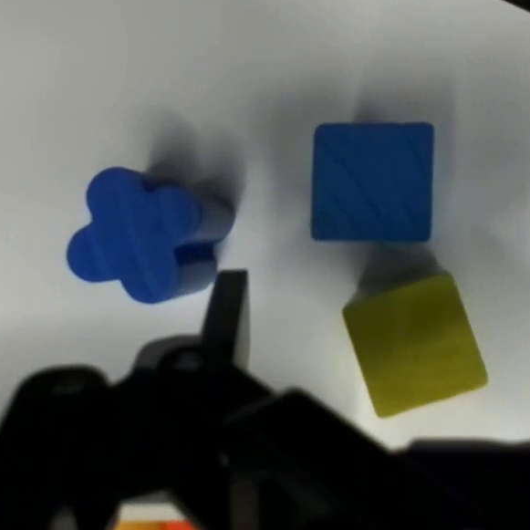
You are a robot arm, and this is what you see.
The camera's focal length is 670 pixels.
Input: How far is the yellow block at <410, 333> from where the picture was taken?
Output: 166 mm
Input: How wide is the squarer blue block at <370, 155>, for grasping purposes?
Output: 30 mm
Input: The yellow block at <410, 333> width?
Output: 29 mm
